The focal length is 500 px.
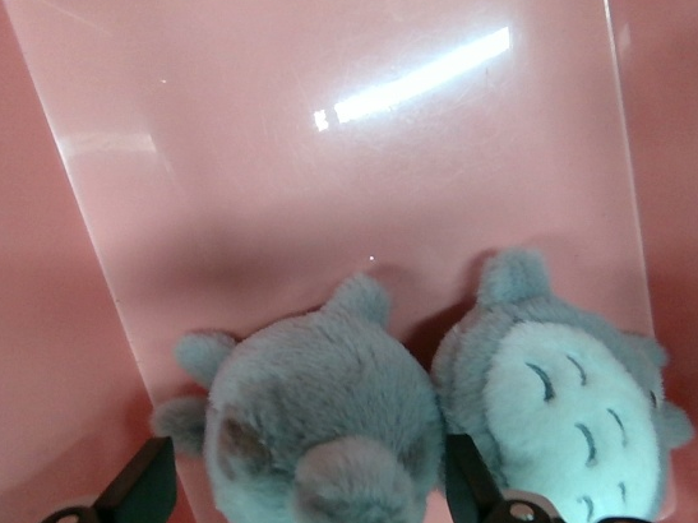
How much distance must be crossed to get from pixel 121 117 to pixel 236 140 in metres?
0.046

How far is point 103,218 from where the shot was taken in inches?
7.96

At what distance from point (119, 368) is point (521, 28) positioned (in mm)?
208

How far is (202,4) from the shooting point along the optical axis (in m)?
0.183

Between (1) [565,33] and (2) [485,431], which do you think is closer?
(2) [485,431]

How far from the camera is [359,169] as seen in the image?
19.5 centimetres

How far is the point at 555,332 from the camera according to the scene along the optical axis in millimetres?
153

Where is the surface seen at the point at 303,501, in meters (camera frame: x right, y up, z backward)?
(-0.012, -0.062, -0.126)

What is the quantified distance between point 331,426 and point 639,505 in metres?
0.091

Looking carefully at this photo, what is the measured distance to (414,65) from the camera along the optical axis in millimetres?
186

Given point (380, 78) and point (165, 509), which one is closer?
point (165, 509)

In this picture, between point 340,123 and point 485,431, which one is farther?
point 340,123

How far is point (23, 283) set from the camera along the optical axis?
167 mm

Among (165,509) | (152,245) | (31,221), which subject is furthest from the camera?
(152,245)

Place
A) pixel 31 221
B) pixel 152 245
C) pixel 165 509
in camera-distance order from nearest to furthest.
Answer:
pixel 165 509 < pixel 31 221 < pixel 152 245

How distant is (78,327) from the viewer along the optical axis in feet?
0.615

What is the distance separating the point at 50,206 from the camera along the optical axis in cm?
18.7

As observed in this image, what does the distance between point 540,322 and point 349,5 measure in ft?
0.431

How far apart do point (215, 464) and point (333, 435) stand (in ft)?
0.142

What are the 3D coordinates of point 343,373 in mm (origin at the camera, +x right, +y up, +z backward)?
(-2, -35, -153)

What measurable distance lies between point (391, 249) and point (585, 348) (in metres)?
0.082

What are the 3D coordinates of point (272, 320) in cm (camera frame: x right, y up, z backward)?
(-3.3, -2.5, -21.0)

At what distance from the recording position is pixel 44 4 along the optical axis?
0.185 m
